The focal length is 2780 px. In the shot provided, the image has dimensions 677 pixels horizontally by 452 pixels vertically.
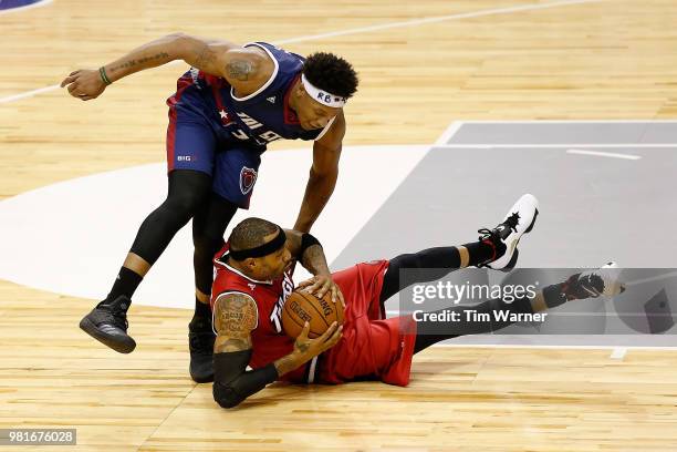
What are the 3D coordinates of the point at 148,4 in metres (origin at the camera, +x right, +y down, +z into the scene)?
(-2.44, -2.83, 35.74)

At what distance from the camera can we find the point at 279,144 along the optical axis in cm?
2227

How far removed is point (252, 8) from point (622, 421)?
76.2 feet

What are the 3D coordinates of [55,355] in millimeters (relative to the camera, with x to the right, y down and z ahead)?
(-1400, 638, 13789)

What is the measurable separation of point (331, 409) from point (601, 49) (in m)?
16.6

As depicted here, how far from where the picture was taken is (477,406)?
12.2m

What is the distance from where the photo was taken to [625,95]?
24388 millimetres

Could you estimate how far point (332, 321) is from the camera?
40.4ft

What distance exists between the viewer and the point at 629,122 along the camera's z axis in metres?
22.5

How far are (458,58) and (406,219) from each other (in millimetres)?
10135

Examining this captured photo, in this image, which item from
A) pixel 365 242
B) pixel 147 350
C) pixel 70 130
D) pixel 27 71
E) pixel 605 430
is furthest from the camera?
pixel 27 71

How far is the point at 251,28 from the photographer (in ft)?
104

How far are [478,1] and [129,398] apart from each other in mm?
22407

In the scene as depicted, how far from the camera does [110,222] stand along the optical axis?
727 inches

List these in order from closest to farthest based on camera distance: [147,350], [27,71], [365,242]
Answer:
[147,350] < [365,242] < [27,71]

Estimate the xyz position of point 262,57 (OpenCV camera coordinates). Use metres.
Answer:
(-0.35, -0.78, 12.84)

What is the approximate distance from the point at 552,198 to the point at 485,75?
778 cm

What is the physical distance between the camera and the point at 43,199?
770 inches

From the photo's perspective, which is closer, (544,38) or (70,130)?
(70,130)

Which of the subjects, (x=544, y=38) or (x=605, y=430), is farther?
(x=544, y=38)

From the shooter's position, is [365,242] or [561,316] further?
[365,242]

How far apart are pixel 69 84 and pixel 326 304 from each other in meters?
1.60

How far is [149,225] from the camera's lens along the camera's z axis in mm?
12478
